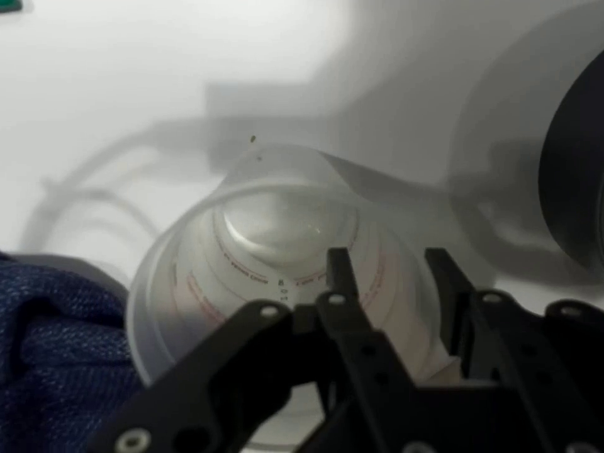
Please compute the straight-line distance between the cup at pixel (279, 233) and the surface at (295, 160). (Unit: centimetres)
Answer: 3.7 cm
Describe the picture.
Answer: A black gripper is over a clear container on a white surface, with dark blue fabric on one side and a dark round object on the other.
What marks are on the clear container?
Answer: It has small red markings that look like lines of print.
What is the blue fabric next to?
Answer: The clear container.
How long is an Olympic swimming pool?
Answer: An Olympic swimming pool is 50 metres long.
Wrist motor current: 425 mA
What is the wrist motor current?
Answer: The wrist motor current is 425 mA.
